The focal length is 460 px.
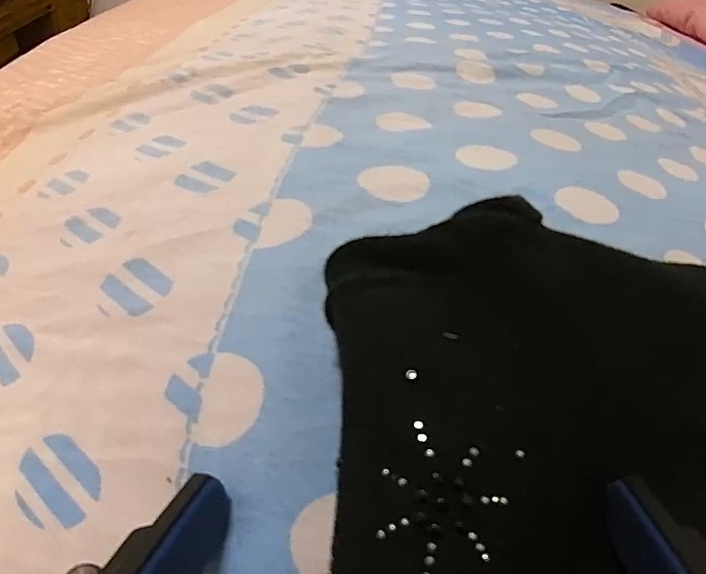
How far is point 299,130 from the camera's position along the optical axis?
0.777 ft

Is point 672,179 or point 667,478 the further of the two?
point 672,179

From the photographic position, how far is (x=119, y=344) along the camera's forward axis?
13.7 cm

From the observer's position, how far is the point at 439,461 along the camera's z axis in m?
0.109

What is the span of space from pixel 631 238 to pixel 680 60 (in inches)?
26.89

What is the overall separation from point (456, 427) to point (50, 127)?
0.337 meters

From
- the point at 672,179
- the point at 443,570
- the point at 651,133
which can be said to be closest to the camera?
the point at 443,570

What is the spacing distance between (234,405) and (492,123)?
21.6 centimetres

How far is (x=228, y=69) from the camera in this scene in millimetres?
319

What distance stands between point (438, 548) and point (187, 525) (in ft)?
0.190

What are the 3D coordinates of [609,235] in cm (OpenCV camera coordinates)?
(11.0, -2.5, 17.6)

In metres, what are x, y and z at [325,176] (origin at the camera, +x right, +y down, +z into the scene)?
(-0.013, -0.049, 0.201)

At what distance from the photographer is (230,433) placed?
118 millimetres

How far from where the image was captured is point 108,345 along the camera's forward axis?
0.449 ft

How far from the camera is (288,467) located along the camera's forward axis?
11.2 centimetres

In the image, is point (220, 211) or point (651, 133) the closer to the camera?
point (220, 211)

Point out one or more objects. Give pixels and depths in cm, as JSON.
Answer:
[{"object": "blue sheet", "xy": [428, 88], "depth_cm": 29.0}]

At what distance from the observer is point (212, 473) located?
0.361 feet
